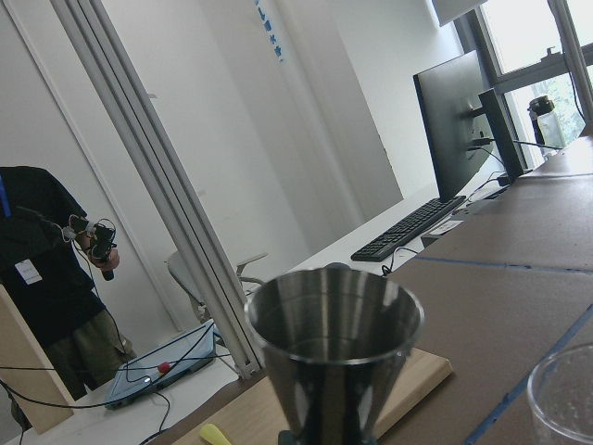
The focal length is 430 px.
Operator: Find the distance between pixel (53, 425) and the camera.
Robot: 1.115 metres.
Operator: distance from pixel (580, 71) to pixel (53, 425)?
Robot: 1.674 metres.
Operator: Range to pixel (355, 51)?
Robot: 2.397 metres.
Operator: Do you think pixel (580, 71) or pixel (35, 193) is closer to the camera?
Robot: Pixel (580, 71).
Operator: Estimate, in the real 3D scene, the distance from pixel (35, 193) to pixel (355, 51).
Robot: 1.742 metres.
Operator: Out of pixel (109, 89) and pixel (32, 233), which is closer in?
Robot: Pixel (109, 89).
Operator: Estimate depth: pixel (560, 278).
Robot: 0.620 metres.
